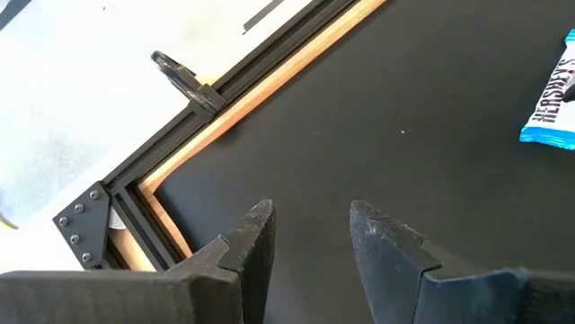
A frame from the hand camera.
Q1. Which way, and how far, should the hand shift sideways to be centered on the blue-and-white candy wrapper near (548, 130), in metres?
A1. Right 0.187 metres

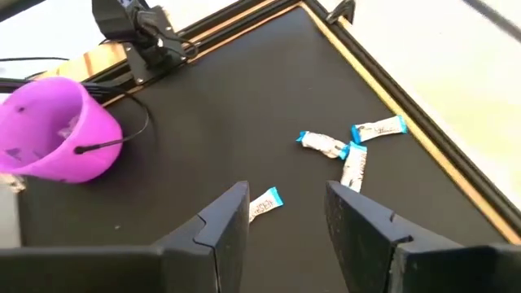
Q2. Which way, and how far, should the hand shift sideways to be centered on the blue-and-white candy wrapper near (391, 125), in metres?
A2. Right 0.209 metres

